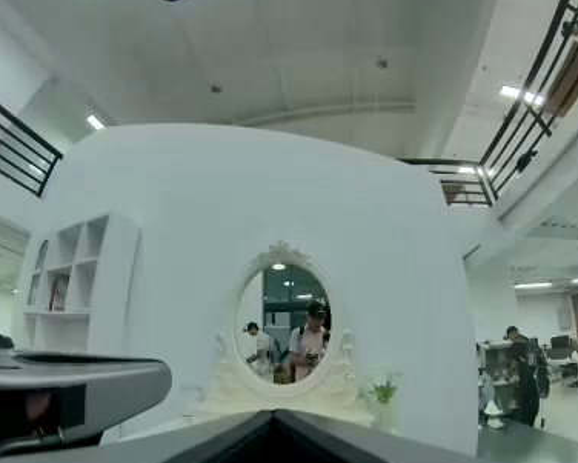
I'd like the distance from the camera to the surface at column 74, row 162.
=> around 209.5 centimetres
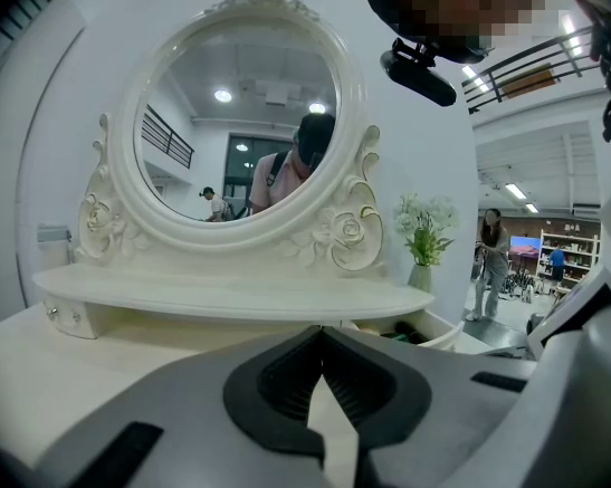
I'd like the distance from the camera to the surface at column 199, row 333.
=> around 24.5 centimetres
